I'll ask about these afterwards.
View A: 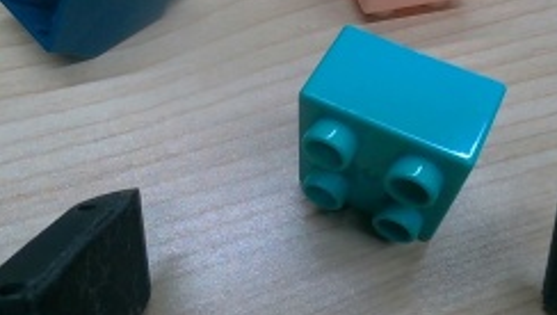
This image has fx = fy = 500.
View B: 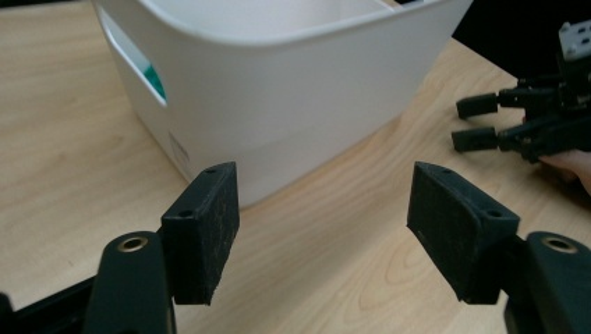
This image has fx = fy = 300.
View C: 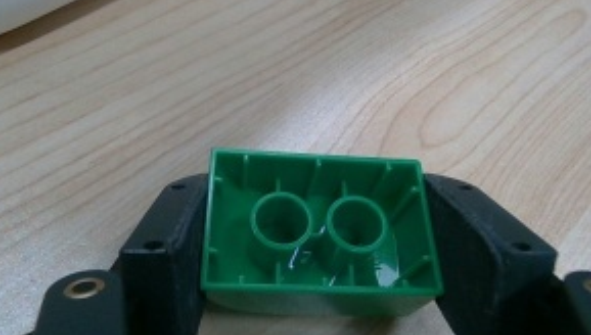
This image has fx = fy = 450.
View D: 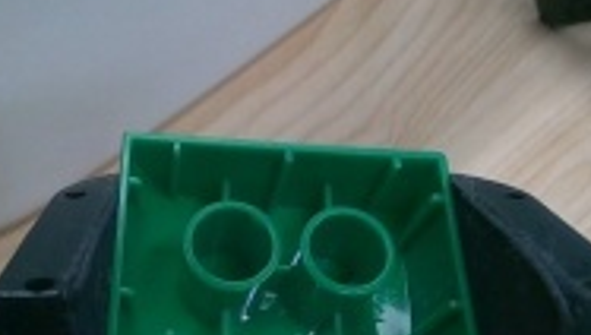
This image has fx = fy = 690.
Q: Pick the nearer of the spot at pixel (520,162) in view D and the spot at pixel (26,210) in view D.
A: The spot at pixel (26,210) in view D.
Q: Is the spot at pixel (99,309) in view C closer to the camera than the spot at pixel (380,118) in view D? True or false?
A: True.
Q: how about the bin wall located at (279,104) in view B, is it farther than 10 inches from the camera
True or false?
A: False.
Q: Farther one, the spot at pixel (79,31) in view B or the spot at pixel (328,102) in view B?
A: The spot at pixel (79,31) in view B.
